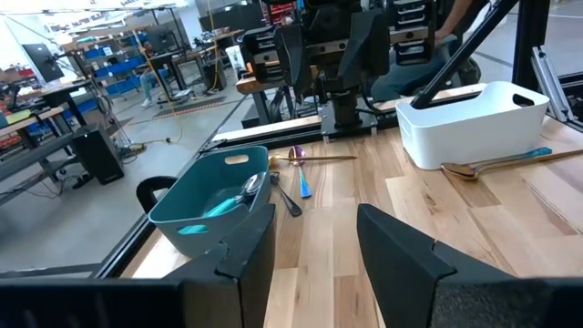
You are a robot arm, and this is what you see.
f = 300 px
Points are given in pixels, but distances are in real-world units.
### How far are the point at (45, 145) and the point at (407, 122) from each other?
403.6 cm

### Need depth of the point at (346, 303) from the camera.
31.0 cm

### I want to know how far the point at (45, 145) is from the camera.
324.0 cm

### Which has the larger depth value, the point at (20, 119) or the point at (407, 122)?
The point at (20, 119)

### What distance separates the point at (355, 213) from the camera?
43.6 cm

